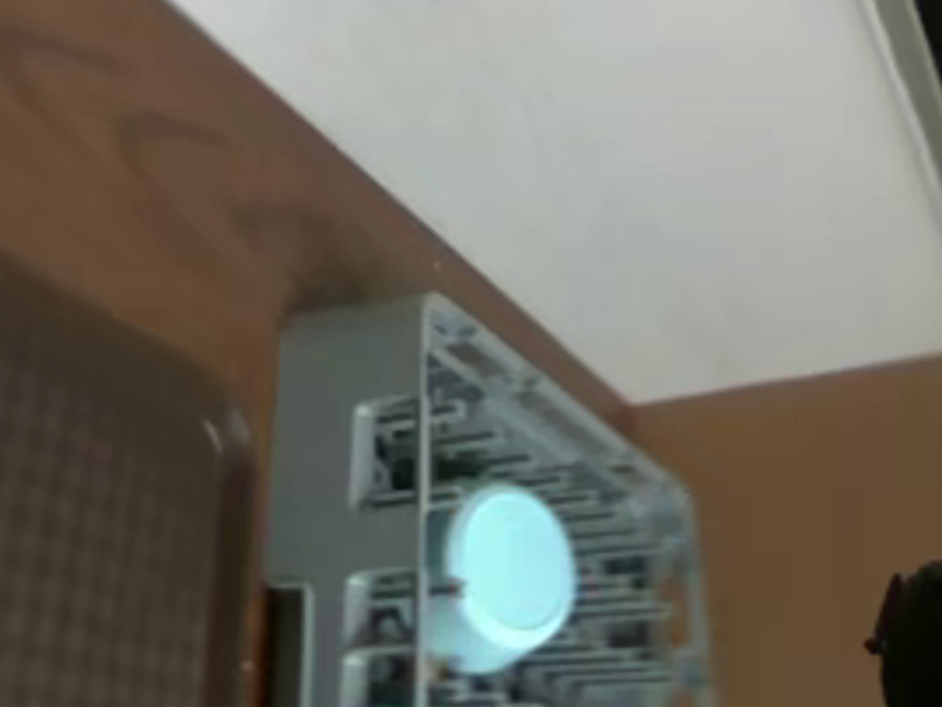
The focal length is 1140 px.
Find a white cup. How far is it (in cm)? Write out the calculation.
Location: (502, 565)
Opposite edges: (498, 671), (505, 485)
Apparent size = √((505 - 498)² + (671 - 485)²) = 186 px
Physical size ≈ 10.7 cm
Distance from the camera = focal length · physical size / apparent size = 1140 · 10.7 / 186 = 65.6 cm
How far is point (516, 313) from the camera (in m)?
1.038
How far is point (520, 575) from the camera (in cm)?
67.8
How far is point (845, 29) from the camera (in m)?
0.699
